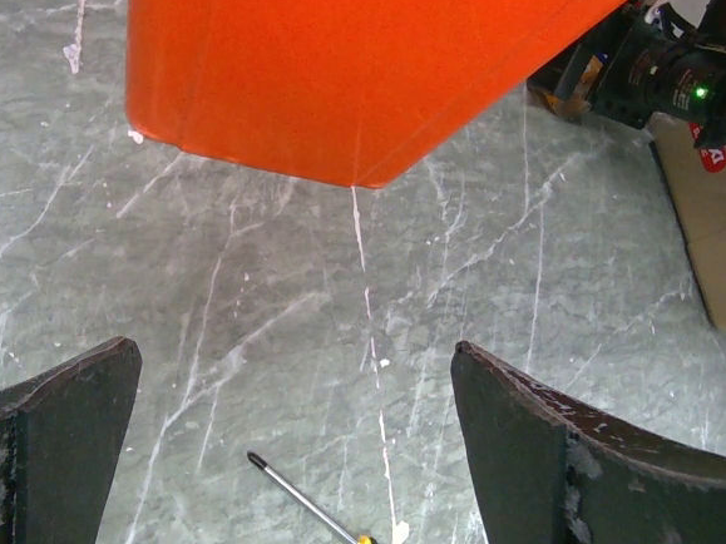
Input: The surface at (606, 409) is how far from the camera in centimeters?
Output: 52.7 cm
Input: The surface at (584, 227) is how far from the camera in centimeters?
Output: 59.6 cm
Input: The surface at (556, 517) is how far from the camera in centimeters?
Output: 8.7 cm
